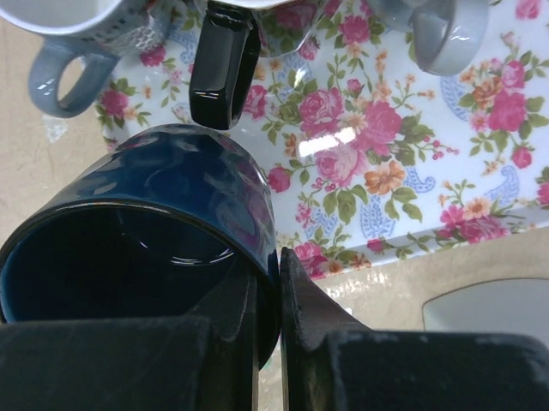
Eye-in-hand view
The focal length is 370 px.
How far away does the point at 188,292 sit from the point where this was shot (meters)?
0.164 m.

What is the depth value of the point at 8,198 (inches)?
9.4 in.

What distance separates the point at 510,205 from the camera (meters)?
0.240 m.

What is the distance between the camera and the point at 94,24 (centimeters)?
13.7 cm.

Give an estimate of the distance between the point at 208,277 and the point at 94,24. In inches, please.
4.4 in.

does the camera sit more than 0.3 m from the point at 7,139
No.

